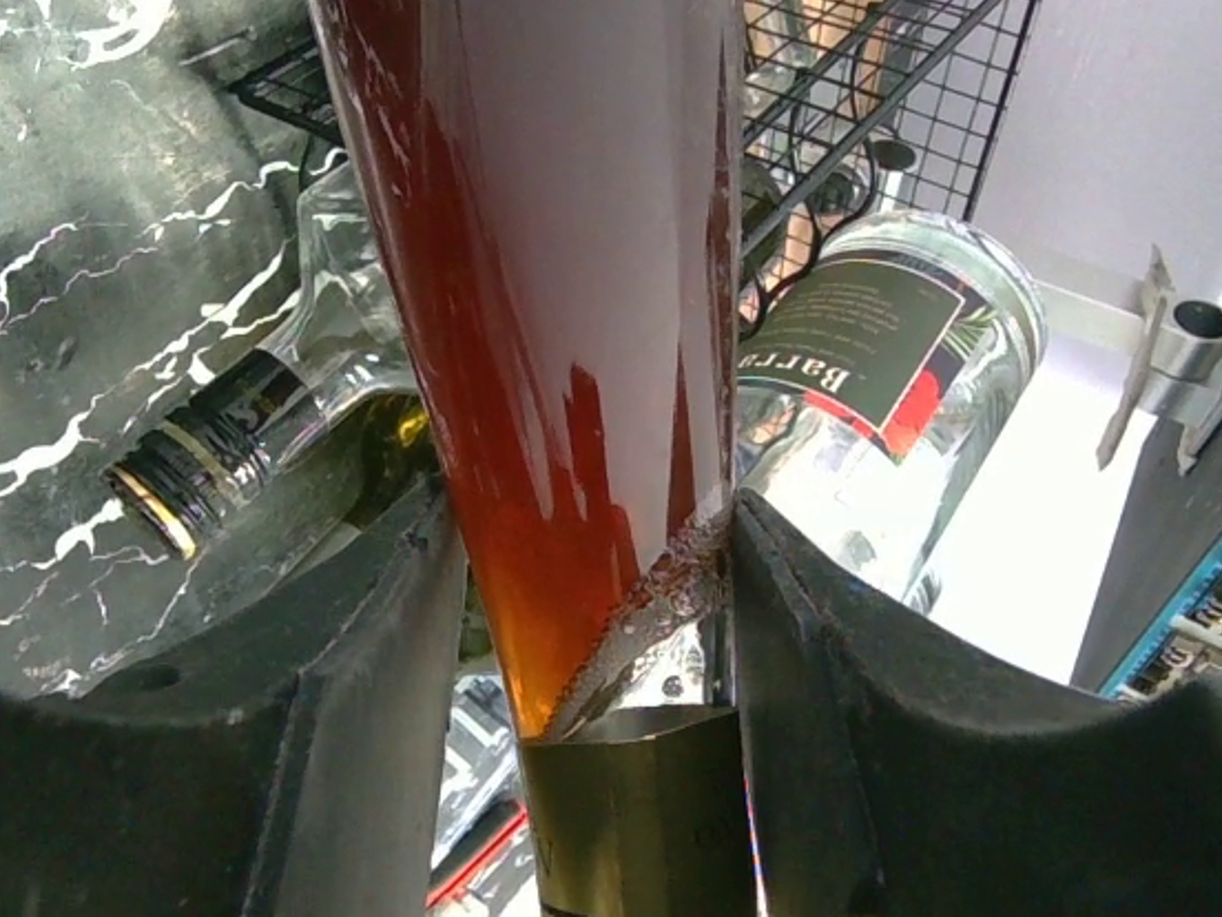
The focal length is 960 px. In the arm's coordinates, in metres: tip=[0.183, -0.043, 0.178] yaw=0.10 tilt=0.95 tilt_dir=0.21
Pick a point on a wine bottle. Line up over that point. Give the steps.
Wine bottle: pixel (888, 362)
Spot straight below the gripper: (10, 167)
Gap right in the image ≈ 0.148 m
Gap up in the image ≈ -0.081 m
Image right, in the arm's axes = (cos(yaw), sin(yaw)) = (cos(0.10), sin(0.10)) = (0.995, 0.100)
Image up, in the arm's axes = (-sin(yaw), cos(yaw)) = (-0.100, 0.995)
Move = gap right × image right + gap up × image up = 0.148 × (0.995, 0.100) + (-0.081) × (-0.100, 0.995) = (0.155, -0.066) m
Target = tip + move = (0.183, -0.043) + (0.155, -0.066) = (0.338, -0.109) m
Length of the move = √(0.155² + (-0.066)²) = 0.168 m
Lined up to begin with (within 0.02 m)? 0.168 ≥ 0.02, so no
